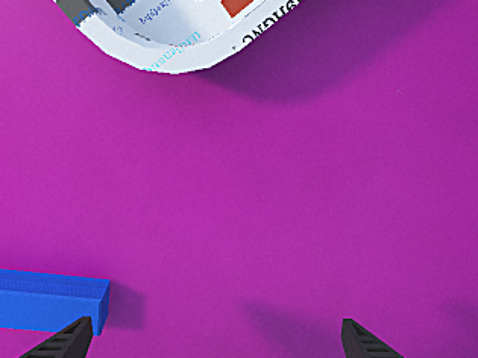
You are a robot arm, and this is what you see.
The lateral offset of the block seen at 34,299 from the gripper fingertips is 8.8cm left.
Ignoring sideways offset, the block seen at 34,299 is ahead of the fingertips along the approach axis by 3.7cm.
